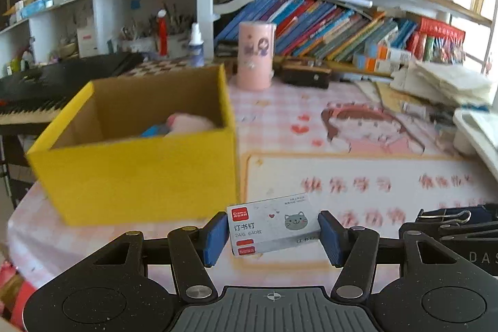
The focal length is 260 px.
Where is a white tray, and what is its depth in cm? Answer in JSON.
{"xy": [480, 137], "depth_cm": 38.3}
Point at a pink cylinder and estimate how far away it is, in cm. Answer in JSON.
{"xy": [256, 60], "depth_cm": 56.2}
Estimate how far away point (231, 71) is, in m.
0.664
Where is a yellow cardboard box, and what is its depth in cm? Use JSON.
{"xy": [136, 168], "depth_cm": 22.3}
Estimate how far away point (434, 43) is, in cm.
70.5
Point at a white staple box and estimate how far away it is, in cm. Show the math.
Location: (274, 225)
Edge pixels: (229, 233), (318, 216)
Size in the image = √((318 - 229)² + (233 - 216)²) = 91 px
Physical size ≈ 5.0 cm
Distance = focal length · physical size / size in the image = 260 · 5.0 / 91 = 14.3 cm
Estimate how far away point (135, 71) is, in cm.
58.5
